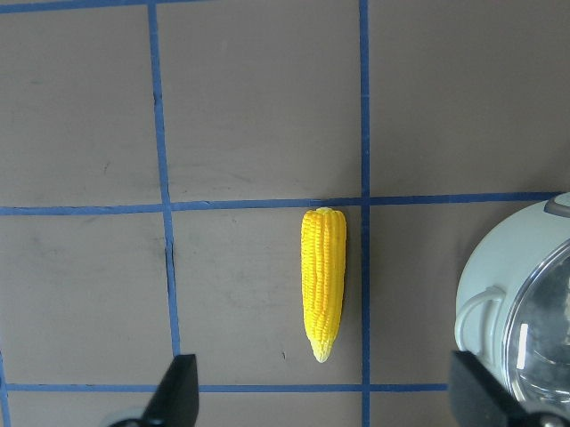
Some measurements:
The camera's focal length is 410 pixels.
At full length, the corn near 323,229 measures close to 0.179 m.
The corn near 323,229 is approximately 0.046 m in width.
